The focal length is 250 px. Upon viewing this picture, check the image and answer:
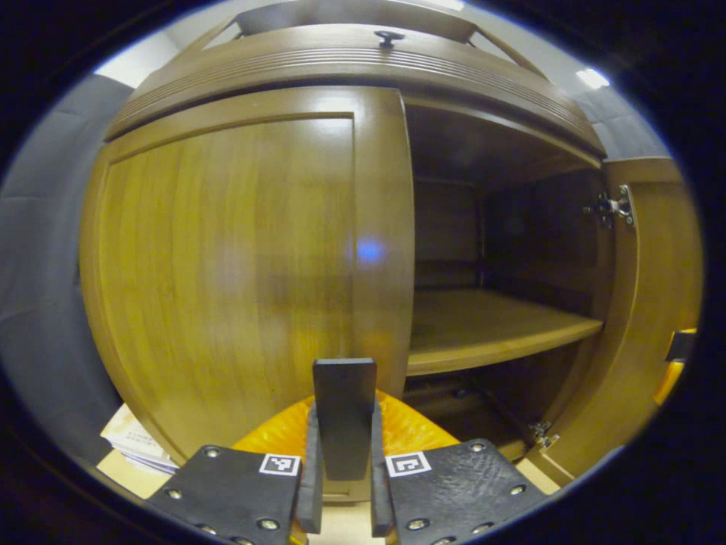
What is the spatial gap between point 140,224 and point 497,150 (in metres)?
0.35

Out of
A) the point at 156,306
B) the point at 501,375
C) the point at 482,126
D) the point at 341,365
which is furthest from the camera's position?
the point at 501,375

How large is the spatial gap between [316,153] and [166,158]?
112 millimetres

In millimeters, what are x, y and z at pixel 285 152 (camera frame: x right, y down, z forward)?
(-45, -83, 124)

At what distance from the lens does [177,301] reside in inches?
4.83

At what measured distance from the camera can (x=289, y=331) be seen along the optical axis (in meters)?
0.14

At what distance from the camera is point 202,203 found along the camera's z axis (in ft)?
0.39

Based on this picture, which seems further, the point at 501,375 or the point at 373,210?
the point at 501,375

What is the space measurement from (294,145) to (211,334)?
5.71 inches

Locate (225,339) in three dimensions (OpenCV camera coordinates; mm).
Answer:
(-86, 49, 130)

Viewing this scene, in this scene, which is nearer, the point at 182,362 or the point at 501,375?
the point at 182,362

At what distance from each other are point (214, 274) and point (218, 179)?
6.8cm

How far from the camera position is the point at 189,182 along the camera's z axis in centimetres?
11.6

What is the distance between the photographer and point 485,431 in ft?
1.09

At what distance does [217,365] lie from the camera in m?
0.13

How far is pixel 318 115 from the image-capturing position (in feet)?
0.40

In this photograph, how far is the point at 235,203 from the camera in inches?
4.83

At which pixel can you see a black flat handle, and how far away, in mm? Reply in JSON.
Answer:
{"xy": [343, 386], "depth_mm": 98}
